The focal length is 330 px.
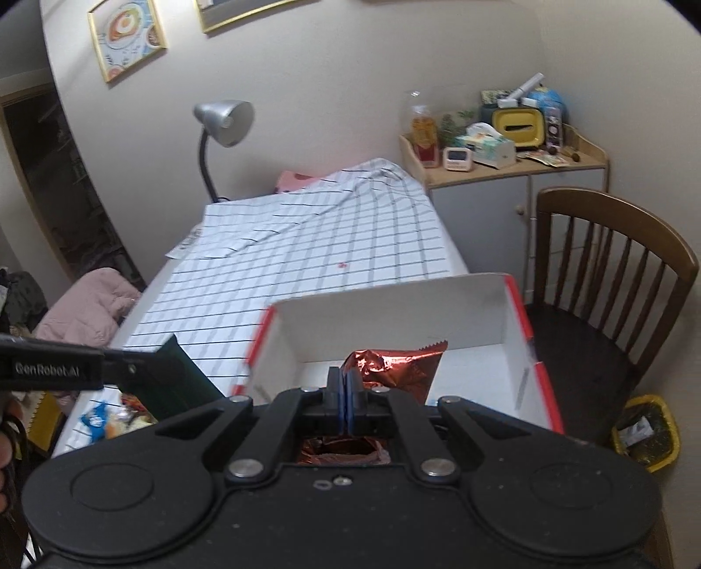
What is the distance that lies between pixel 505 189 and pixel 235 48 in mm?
948

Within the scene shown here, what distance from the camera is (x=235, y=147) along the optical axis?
1020 mm

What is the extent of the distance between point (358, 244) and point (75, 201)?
3.522 metres

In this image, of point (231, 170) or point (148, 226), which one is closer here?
point (231, 170)

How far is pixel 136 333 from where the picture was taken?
63.1 cm

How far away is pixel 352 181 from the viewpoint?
0.874m

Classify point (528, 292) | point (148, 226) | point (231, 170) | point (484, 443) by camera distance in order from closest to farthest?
point (484, 443), point (528, 292), point (231, 170), point (148, 226)

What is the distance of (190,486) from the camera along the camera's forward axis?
0.047m

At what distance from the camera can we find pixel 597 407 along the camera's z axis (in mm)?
522

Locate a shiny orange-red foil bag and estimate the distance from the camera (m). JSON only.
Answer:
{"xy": [394, 367], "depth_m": 0.146}

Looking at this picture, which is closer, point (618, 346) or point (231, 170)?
point (618, 346)

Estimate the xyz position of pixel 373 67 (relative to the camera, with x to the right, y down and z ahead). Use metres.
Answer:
(0.093, -0.740, 0.850)

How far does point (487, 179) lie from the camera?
2.443 feet

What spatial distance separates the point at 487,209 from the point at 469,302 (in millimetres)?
563

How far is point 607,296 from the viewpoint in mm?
657

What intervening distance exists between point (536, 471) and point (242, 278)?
68.8 cm

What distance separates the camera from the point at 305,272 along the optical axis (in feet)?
2.092

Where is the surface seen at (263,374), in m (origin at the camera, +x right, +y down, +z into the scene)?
(-0.086, 0.082, 0.337)
